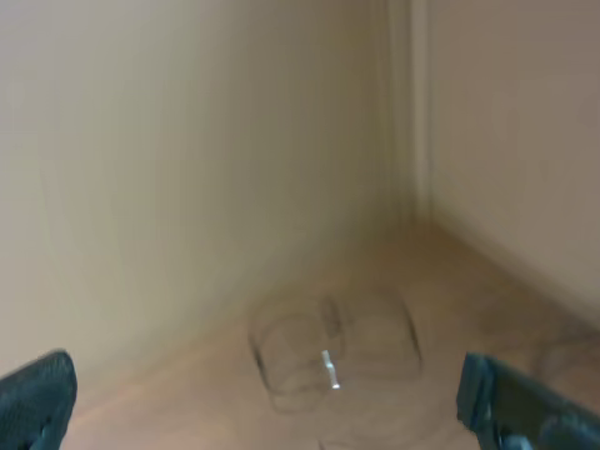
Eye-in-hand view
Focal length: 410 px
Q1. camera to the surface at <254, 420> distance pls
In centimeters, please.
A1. around 51.4 centimeters

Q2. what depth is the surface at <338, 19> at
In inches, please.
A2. around 19.6 inches

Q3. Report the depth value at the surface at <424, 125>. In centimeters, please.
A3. around 60.8 centimeters

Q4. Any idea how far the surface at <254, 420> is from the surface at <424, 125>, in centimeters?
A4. around 47.3 centimeters

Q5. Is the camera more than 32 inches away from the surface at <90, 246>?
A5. no

